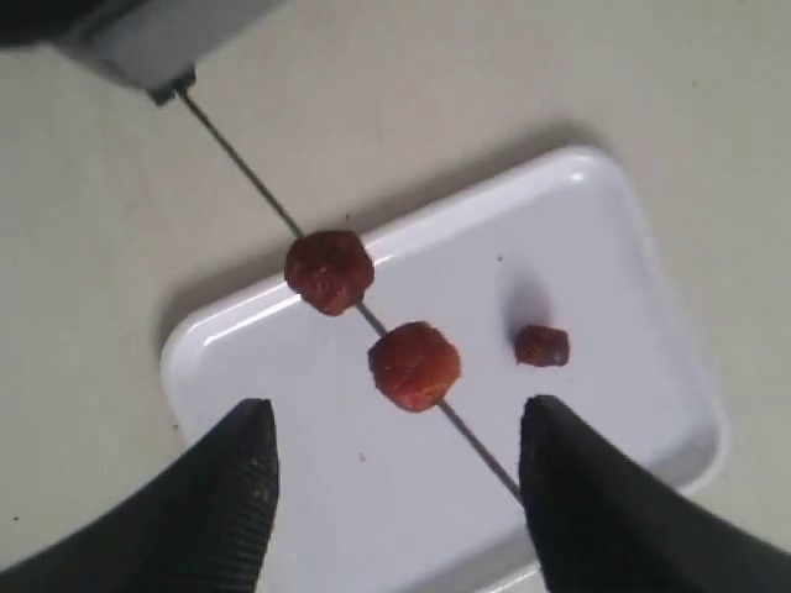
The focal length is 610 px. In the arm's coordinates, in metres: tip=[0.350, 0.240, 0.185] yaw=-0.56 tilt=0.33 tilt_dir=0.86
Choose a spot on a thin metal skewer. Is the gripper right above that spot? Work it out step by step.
Thin metal skewer: pixel (487, 460)
Where the gripper would land: (369, 325)
Error right in the image ~ 0.065 m
Error up in the image ~ -0.071 m
Image right, in the arm's axes = (cos(yaw), sin(yaw)) = (cos(-0.56), sin(-0.56)) = (0.847, -0.531)
Image up, in the arm's axes = (-sin(yaw), cos(yaw)) = (0.531, 0.847)
Move = error right * image right + error up * image up = 0.065 * (0.847, -0.531) + (-0.071) * (0.531, 0.847) = (0.017, -0.095) m
Goal = tip + move = (0.350, 0.240) + (0.017, -0.095) = (0.367, 0.145) m
Length of the move = sqrt(0.017**2 + (-0.095)**2) = 0.097 m
Lined up (within 0.02 m)? 0.097 >= 0.02, so no
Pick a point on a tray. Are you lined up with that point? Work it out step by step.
Tray: pixel (391, 509)
Where the gripper would land: (369, 325)
Error right in the image ~ 0.013 m
Error up in the image ~ -0.097 m
Image right, in the arm's axes = (cos(yaw), sin(yaw)) = (cos(-0.56), sin(-0.56)) = (0.847, -0.531)
Image up, in the arm's axes = (-sin(yaw), cos(yaw)) = (0.531, 0.847)
Move = error right * image right + error up * image up = 0.013 * (0.847, -0.531) + (-0.097) * (0.531, 0.847) = (-0.040, -0.089) m
Goal = tip + move = (0.350, 0.240) + (-0.040, -0.089) = (0.310, 0.151) m
Length of the move = sqrt((-0.040)**2 + (-0.089)**2) = 0.098 m
Lined up (within 0.02 m)? 0.098 >= 0.02, so no
